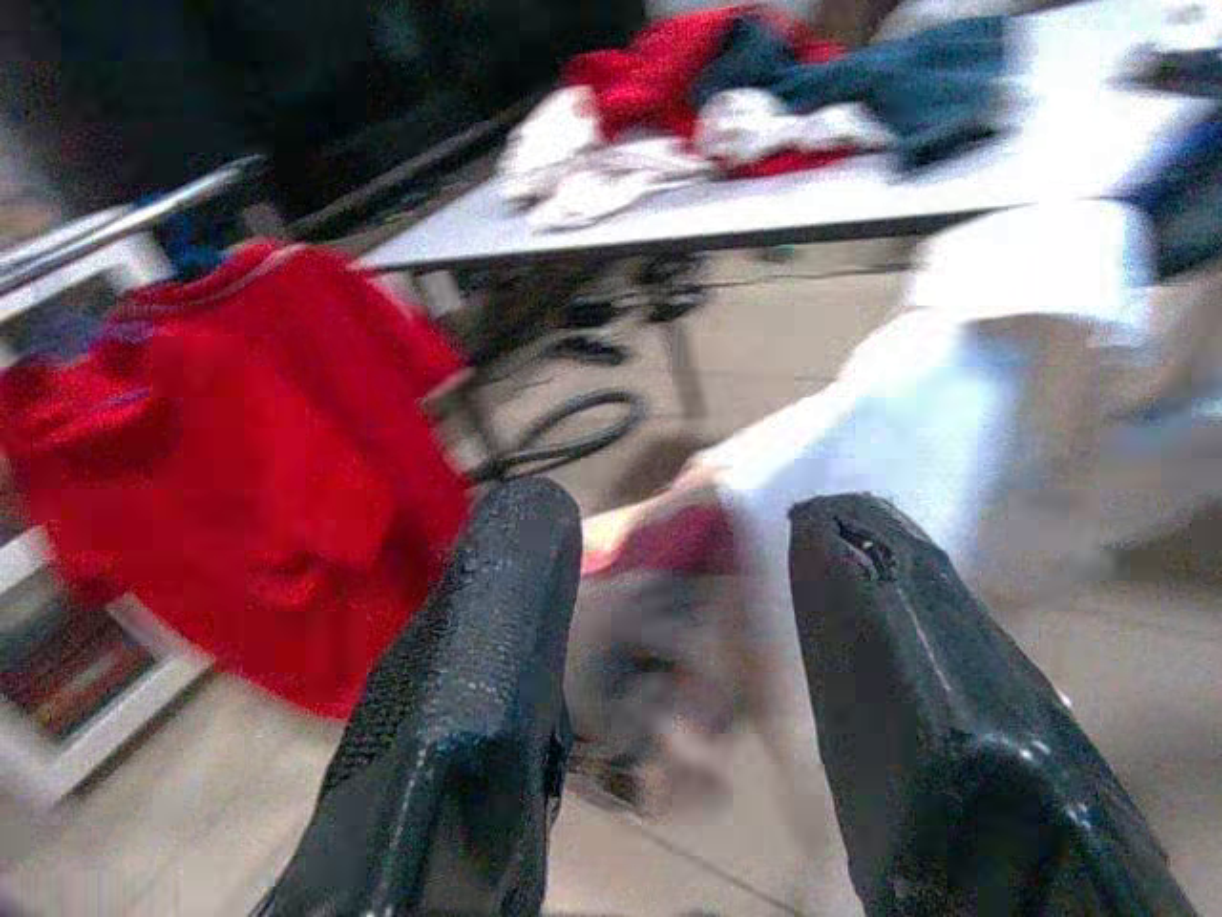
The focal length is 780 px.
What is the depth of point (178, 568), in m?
0.929
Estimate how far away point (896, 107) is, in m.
0.753
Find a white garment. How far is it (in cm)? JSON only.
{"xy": [745, 125], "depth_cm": 82.7}
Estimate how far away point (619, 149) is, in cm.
90.9
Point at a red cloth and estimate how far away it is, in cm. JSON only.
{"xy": [642, 85], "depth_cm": 86.5}
